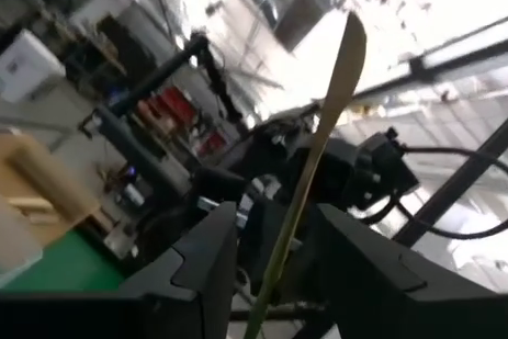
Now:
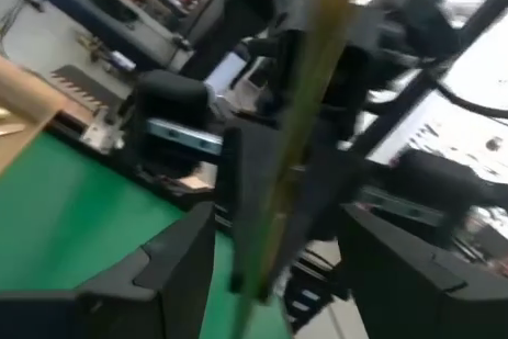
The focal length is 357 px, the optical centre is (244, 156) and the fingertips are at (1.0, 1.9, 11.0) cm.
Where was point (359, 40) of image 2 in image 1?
[345, 157]
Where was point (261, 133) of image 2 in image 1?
[279, 210]
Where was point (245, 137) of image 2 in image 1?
[267, 210]
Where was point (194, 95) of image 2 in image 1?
[238, 181]
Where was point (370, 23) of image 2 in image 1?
[351, 151]
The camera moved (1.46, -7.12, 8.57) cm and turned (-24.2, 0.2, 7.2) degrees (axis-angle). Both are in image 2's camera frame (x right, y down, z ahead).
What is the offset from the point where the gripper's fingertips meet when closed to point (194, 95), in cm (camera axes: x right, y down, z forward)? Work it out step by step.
Match in image 1: (238, 181)
Lens distortion: small
With the camera's turn undone = (238, 181) rotated by (24.2, -0.2, -7.2) degrees = (230, 26)
Parallax in y = 26 - 95 = -69 px
Pixels from centre = 26 - 156 = -130 px
Depth = (focal length · move down - pixels from centre · move ahead) / parallax = (357 · (-7.12) - (-130) · 8.57) / (-69) = (-2541.84 - (-1114.1)) / (-69) = -1427.74 / (-69) = 20.7 cm
Right of the camera = (x - centre x) · depth / focal length = (194 - 244) · 20.7 / 357 = -2.9 cm
Down from the camera = (y - centre y) · depth / focal length = (95 - 156) · 20.7 / 357 = -3.5 cm
From the fingertips = (right, down, depth) - fingertips = (-2.9, -3.5, 20.7) - (1.0, 1.9, 11.0) = (-3.9, -5.4, 9.7) cm
Between the fingers? no
